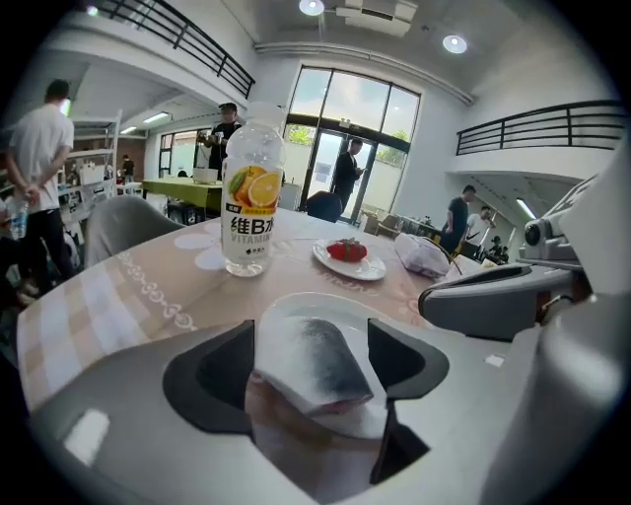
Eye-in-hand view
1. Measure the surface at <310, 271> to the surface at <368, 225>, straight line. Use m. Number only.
3.43
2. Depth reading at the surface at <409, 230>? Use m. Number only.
2.79
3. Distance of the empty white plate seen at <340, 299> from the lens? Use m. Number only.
0.17
